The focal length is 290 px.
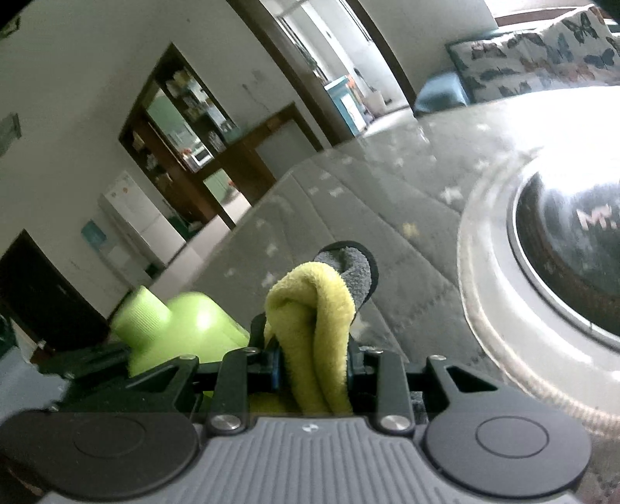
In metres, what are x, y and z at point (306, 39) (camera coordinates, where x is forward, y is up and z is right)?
(2.988, 3.092, -0.043)

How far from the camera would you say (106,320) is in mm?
3258

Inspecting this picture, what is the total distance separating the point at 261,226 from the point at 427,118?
1.137 ft

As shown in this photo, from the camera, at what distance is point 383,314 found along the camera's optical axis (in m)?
0.190

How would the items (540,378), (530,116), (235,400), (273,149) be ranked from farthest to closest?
1. (273,149)
2. (530,116)
3. (540,378)
4. (235,400)

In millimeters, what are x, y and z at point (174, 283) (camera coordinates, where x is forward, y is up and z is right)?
(3020, -171, -1529)

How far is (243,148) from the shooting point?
1.725 metres

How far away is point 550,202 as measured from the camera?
164 mm

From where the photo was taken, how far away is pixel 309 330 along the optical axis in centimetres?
10.3

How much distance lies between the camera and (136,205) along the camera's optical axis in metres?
3.245

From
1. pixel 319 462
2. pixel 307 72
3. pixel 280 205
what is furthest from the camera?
pixel 307 72

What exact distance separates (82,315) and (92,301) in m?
0.268

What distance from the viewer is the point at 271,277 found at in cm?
31.5

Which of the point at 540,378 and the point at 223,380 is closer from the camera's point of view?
the point at 223,380

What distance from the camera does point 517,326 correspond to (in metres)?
0.126

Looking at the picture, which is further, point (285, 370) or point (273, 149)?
point (273, 149)

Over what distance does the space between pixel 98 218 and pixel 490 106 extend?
4.249 metres

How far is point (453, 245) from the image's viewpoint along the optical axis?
0.197m

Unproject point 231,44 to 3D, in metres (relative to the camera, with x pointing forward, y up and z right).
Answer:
(1.771, 1.848, -0.644)

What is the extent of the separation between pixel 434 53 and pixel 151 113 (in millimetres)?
3562

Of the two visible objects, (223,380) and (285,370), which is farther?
(285,370)

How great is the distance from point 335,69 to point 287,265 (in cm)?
403.1

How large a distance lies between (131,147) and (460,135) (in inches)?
172.66
